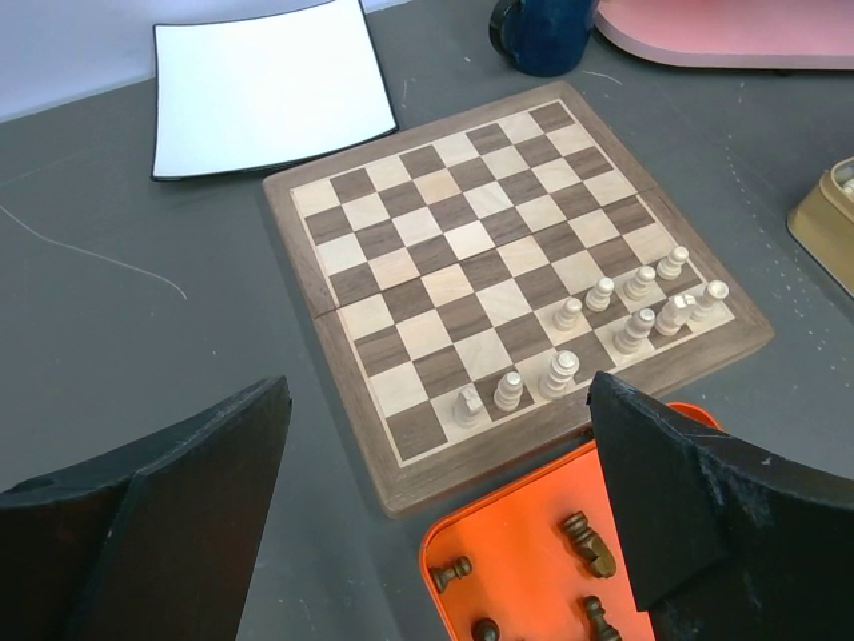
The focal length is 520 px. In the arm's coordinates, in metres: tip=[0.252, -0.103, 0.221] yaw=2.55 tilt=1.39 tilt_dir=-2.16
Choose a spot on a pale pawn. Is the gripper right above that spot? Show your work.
Pale pawn: pixel (669, 270)
Where the gripper would land: (448, 512)
Gap right in the picture ~ 0.158 m
Gap up in the picture ~ 0.156 m
Picture right, in the arm's axes = (cos(yaw), sin(yaw)) = (cos(2.55), sin(2.55)) = (-0.830, 0.558)
Picture up, in the arm's axes = (-sin(yaw), cos(yaw)) = (-0.558, -0.830)
Move = gap right * picture right + gap up * picture up = 0.158 * (-0.830, 0.558) + 0.156 * (-0.558, -0.830) = (-0.218, -0.041) m
New position = tip + move = (0.252, -0.103) + (-0.218, -0.041) = (0.034, -0.144) m
Distance to move = sqrt((-0.218)**2 + (-0.041)**2) = 0.222 m
Lined up (within 0.02 m)? 0.222 >= 0.02, so no
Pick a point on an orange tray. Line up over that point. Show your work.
Orange tray: pixel (529, 581)
Where the gripper would land: (448, 512)
Gap right in the picture ~ 0.047 m
Gap up in the picture ~ -0.039 m
Picture right, in the arm's axes = (cos(yaw), sin(yaw)) = (cos(2.55), sin(2.55)) = (-0.830, 0.558)
Picture up, in the arm's axes = (-sin(yaw), cos(yaw)) = (-0.558, -0.830)
Move = gap right * picture right + gap up * picture up = 0.047 * (-0.830, 0.558) + (-0.039) * (-0.558, -0.830) = (-0.017, 0.059) m
New position = tip + move = (0.252, -0.103) + (-0.017, 0.059) = (0.235, -0.044) m
Distance to move = sqrt((-0.017)**2 + 0.059**2) = 0.061 m
Lined up before the move (within 0.02 m)? 0.061 >= 0.02, so no
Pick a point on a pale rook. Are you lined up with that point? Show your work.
Pale rook: pixel (630, 337)
Where the gripper would land: (448, 512)
Gap right in the picture ~ 0.119 m
Gap up in the picture ~ 0.101 m
Picture right, in the arm's axes = (cos(yaw), sin(yaw)) = (cos(2.55), sin(2.55)) = (-0.830, 0.558)
Picture up, in the arm's axes = (-sin(yaw), cos(yaw)) = (-0.558, -0.830)
Move = gap right * picture right + gap up * picture up = 0.119 * (-0.830, 0.558) + 0.101 * (-0.558, -0.830) = (-0.155, -0.017) m
New position = tip + move = (0.252, -0.103) + (-0.155, -0.017) = (0.097, -0.120) m
Distance to move = sqrt((-0.155)**2 + (-0.017)**2) = 0.156 m
Lined up (within 0.02 m)? 0.156 >= 0.02, so no
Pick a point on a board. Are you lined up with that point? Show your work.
Board: pixel (441, 239)
Where the gripper would land: (448, 512)
Gap right in the picture ~ -0.003 m
Gap up in the picture ~ 0.191 m
Picture right, in the arm's axes = (cos(yaw), sin(yaw)) = (cos(2.55), sin(2.55)) = (-0.830, 0.558)
Picture up, in the arm's axes = (-sin(yaw), cos(yaw)) = (-0.558, -0.830)
Move = gap right * picture right + gap up * picture up = -0.003 * (-0.830, 0.558) + 0.191 * (-0.558, -0.830) = (-0.104, -0.160) m
New position = tip + move = (0.252, -0.103) + (-0.104, -0.160) = (0.148, -0.263) m
Distance to move = sqrt((-0.104)**2 + (-0.160)**2) = 0.191 m
Lined up (within 0.02 m)? 0.191 >= 0.02, so no
